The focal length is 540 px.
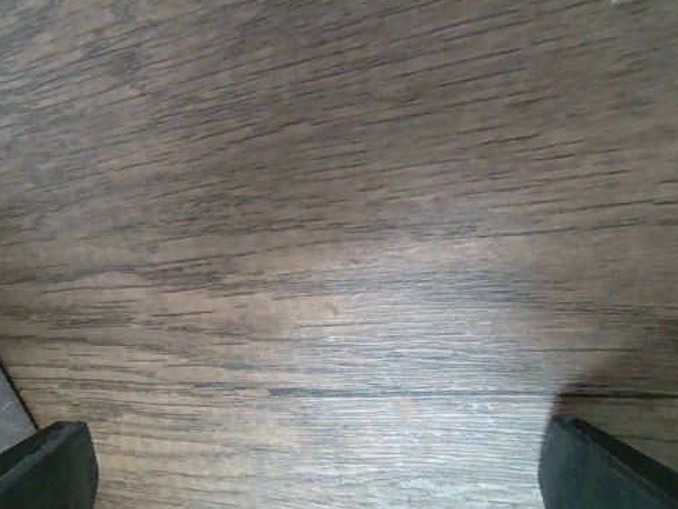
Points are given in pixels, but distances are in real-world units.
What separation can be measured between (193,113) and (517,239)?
0.211 ft

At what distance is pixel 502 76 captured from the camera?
8.2 centimetres

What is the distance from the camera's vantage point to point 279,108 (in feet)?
0.318

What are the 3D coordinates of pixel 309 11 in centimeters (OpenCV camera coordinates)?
(-0.5, -4.0, 8.9)

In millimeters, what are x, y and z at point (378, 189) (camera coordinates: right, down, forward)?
(7, -11, 95)

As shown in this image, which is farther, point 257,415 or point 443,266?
point 257,415

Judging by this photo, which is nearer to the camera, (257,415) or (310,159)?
(310,159)

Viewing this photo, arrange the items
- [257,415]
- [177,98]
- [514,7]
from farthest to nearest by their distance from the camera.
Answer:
[257,415] > [177,98] > [514,7]

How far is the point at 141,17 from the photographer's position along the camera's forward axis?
0.332 feet

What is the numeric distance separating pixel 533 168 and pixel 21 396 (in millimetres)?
159

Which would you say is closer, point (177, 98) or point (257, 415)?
point (177, 98)

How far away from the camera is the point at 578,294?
0.089 meters

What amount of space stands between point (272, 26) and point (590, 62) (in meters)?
0.051

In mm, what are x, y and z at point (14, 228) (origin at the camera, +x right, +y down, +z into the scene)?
(-85, -7, 135)

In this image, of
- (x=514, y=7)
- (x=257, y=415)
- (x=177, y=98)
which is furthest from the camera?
(x=257, y=415)

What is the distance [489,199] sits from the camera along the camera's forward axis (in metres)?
0.089

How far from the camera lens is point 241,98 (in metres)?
0.099

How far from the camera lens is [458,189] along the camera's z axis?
0.090 m

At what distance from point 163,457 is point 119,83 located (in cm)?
9.7

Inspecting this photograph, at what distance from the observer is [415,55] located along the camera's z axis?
0.281ft

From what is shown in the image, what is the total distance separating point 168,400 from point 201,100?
7.6 cm

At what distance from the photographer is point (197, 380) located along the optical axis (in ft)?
0.419
